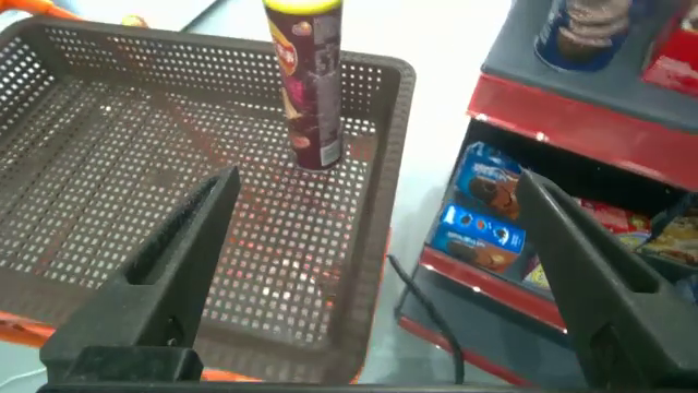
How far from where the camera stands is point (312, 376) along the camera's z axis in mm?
274

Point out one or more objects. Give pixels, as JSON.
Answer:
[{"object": "blue box", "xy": [480, 230]}, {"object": "brown perforated basket", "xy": [383, 153]}, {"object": "yellow lid", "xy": [304, 6]}]

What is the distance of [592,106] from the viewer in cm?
29.5

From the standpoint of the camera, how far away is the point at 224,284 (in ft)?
1.182

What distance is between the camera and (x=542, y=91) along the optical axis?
1.005 feet

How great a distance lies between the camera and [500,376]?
40.19 inches

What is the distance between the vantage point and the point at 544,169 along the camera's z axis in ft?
2.366
